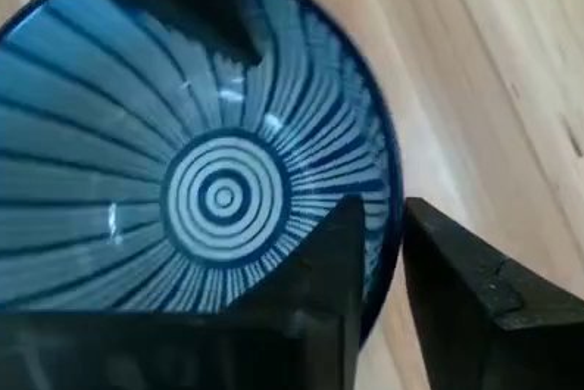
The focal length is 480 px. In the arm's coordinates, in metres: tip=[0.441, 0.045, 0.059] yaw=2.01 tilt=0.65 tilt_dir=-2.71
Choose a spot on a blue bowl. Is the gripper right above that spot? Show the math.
Blue bowl: at (140, 164)
Going straight down, the gripper lands at: (369, 238)
Offset right in the picture ≈ -0.073 m
Offset up in the picture ≈ 0.020 m
Picture right, in the arm's axes = (cos(yaw), sin(yaw)) = (cos(2.01), sin(2.01)) = (-0.425, 0.905)
Picture up, in the arm's axes = (-sin(yaw), cos(yaw)) = (-0.905, -0.425)
Move = offset right * picture right + offset up * picture up = -0.073 * (-0.425, 0.905) + 0.020 * (-0.905, -0.425) = (0.013, -0.075) m
New position = tip + move = (0.441, 0.045) + (0.013, -0.075) = (0.454, -0.030) m
Distance to move = sqrt(0.013^2 + (-0.075)^2) = 0.076 m
Lined up (within 0.02 m)? 0.076 >= 0.02, so no
